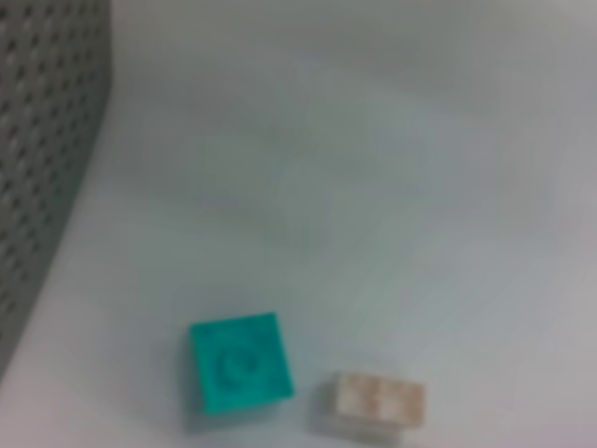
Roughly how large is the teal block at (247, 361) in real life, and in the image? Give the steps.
True span ≈ 3.1 cm
Edges: (197, 370), (286, 355)
Span in pixels = √((286 − 197)² + (370 − 355)²) = 90 px
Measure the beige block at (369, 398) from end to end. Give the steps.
True span ≈ 3.1 cm
Edges: (337, 393), (424, 407)
Span in pixels = √((424 − 337)² + (407 − 393)²) = 88 px
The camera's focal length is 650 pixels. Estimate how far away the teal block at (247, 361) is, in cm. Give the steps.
Depth = focal length × true span ÷ span in pixels = 650 × 3.1 ÷ 90 = 22.4 cm
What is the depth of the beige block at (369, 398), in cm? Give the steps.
Depth = focal length × true span ÷ span in pixels = 650 × 3.1 ÷ 88 = 22.9 cm
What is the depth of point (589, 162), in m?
0.290
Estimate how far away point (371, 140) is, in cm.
27.7
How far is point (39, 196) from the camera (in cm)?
18.9
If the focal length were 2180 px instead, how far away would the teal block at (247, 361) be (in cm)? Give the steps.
Depth = focal length × true span ÷ span in pixels = 2180 × 3.1 ÷ 90 = 75.1 cm
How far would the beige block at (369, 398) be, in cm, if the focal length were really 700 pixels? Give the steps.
Depth = focal length × true span ÷ span in pixels = 700 × 3.1 ÷ 88 = 24.7 cm
